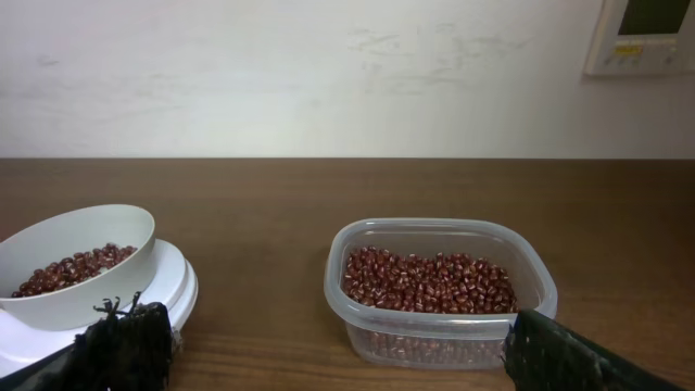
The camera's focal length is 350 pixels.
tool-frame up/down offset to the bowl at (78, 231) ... down by 3.7 inches
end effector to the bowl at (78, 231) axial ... 8.1 inches
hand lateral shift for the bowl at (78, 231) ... left by 9.8 inches
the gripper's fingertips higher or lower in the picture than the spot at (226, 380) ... higher
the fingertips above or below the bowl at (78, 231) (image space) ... below
